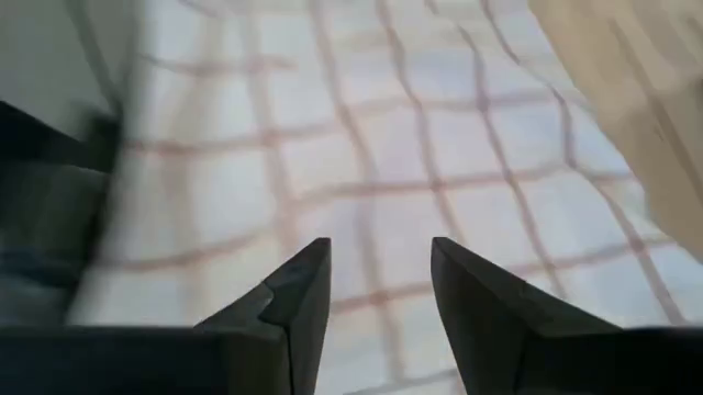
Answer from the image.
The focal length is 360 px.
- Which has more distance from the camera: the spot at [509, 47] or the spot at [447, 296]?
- The spot at [509, 47] is the more distant one.
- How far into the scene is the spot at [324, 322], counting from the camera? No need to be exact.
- It's about 9 cm away.
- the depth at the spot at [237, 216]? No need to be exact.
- 20 cm or so.
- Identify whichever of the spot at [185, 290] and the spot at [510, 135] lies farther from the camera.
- I think the spot at [510, 135].
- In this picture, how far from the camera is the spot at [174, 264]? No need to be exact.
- Close to 19 cm.
